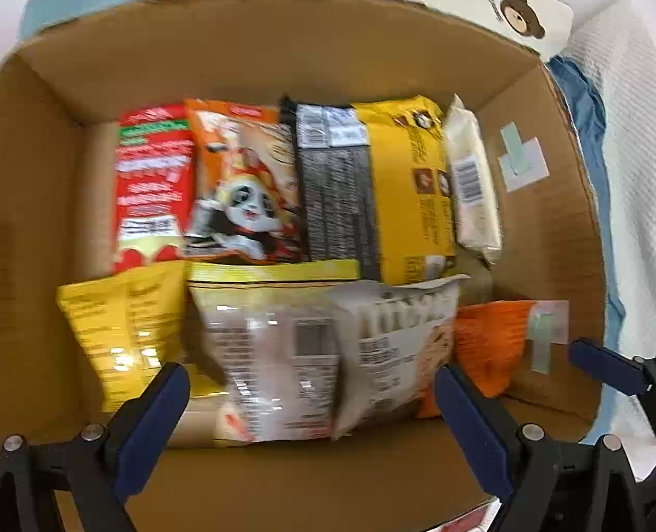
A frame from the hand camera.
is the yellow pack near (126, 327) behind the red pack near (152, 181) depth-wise No
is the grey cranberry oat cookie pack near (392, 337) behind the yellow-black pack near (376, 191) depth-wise No
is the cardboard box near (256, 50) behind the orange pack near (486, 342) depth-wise No
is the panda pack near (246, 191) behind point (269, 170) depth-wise No
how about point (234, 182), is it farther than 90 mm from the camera Yes
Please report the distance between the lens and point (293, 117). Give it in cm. 18 cm from the camera.
